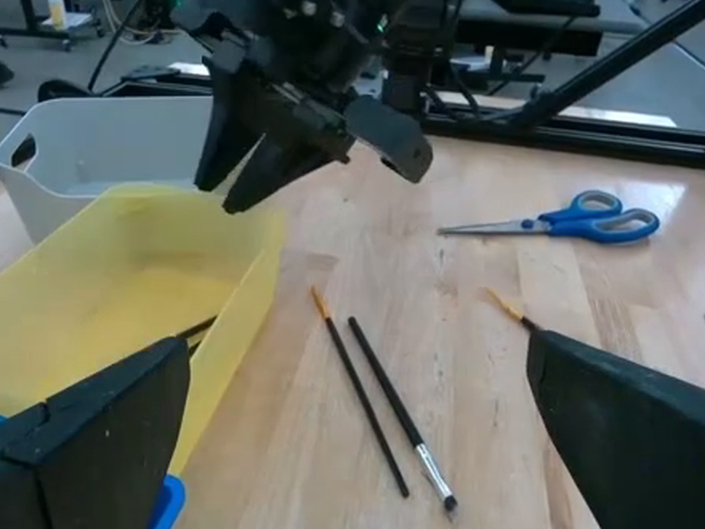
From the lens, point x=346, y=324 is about 348 millimeters away.
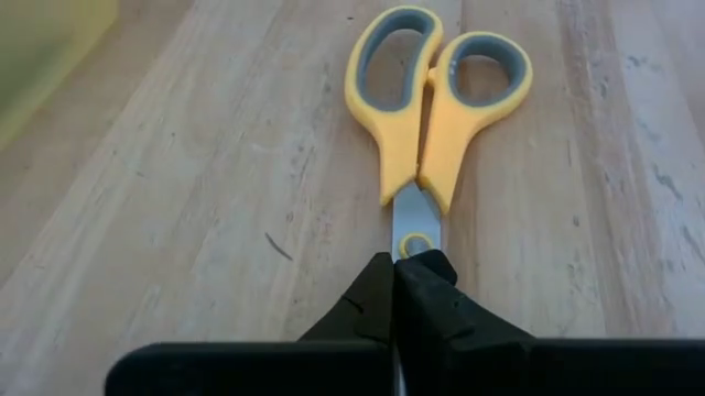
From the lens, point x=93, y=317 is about 104 millimeters away.
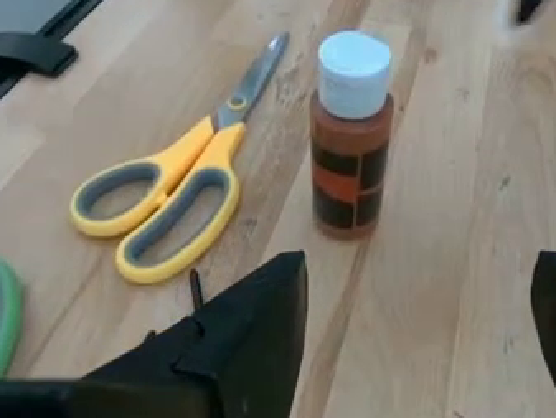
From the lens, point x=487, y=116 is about 304 millimeters away.
